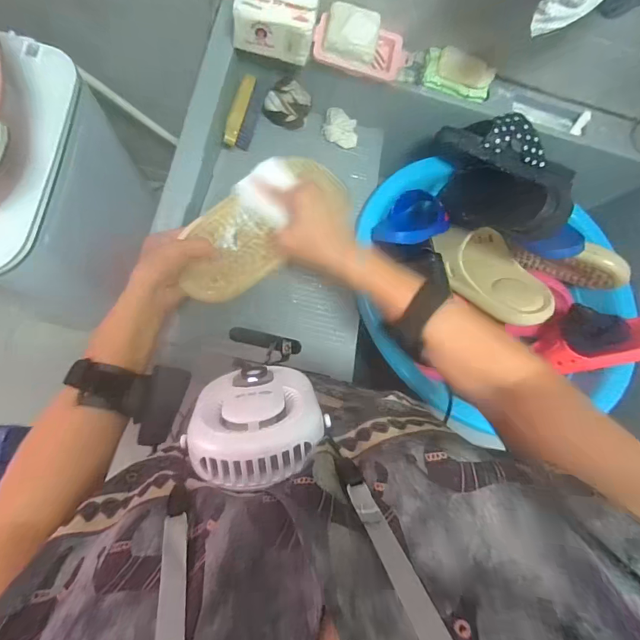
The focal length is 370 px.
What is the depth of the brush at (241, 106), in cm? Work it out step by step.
Edge pixels: (248, 74), (228, 148)
True size across the line of sight ≈ 12.1 cm
Size in pixels = √((248 − 228)² + (148 − 74)²) = 77 px
Depth = focal length × true size / size in pixels = 370 × 12.1 / 77 = 58.1 cm
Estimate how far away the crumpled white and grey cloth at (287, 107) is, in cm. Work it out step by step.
Edge pixels: (296, 80), (274, 124)
True size across the line of sight ≈ 8.0 cm
Size in pixels = √((296 − 274)² + (124 − 80)²) = 49 px
Depth = focal length × true size / size in pixels = 370 × 8.0 / 49 = 60.4 cm
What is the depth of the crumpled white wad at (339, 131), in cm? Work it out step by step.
Edge pixels: (339, 108), (340, 148)
True size across the line of sight ≈ 6.7 cm
Size in pixels = √((340 − 339)² + (148 − 108)²) = 40 px
Depth = focal length × true size / size in pixels = 370 × 6.7 / 40 = 62.0 cm
